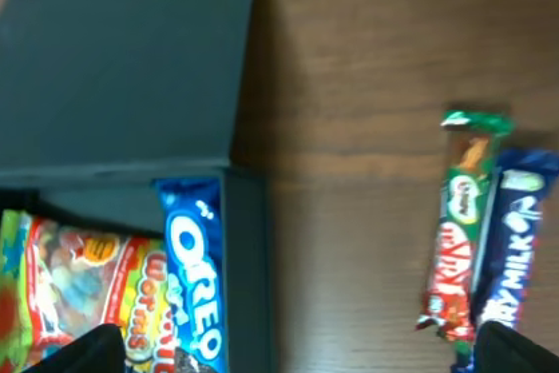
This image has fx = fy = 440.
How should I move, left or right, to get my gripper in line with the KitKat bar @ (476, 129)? right
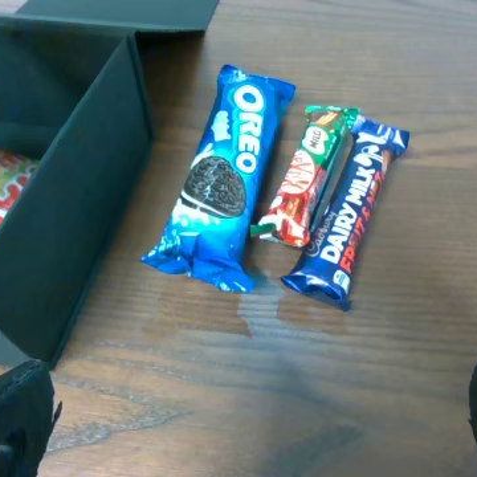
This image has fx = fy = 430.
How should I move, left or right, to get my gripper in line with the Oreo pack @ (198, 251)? left
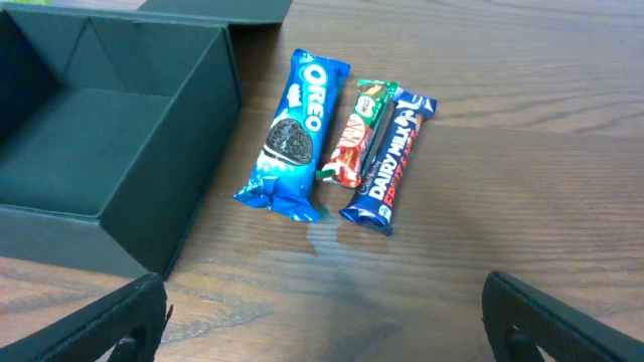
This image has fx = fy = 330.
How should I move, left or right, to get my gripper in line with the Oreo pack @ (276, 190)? left
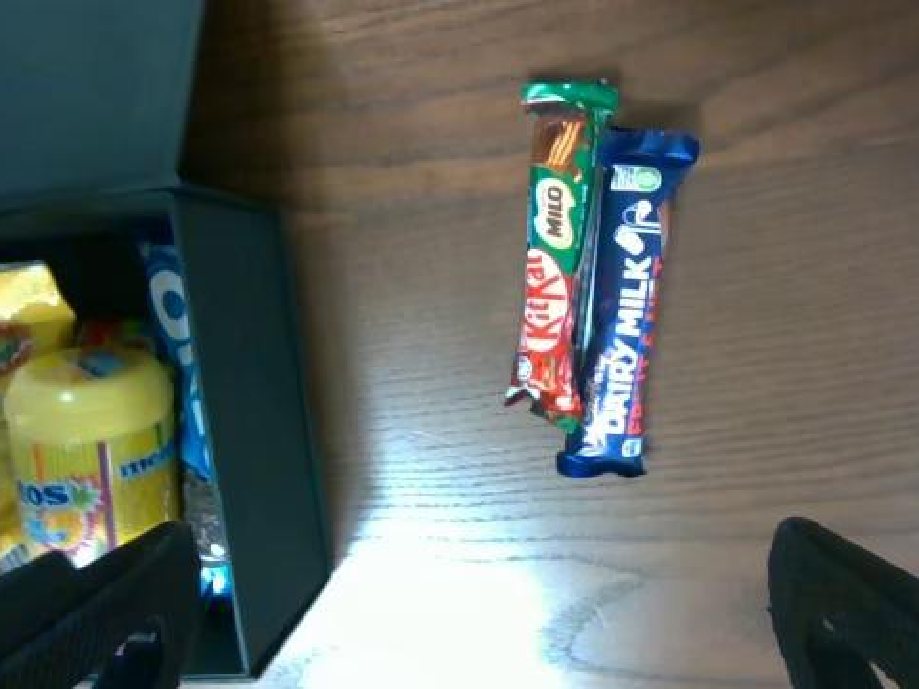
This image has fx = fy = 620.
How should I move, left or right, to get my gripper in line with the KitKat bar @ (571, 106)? right
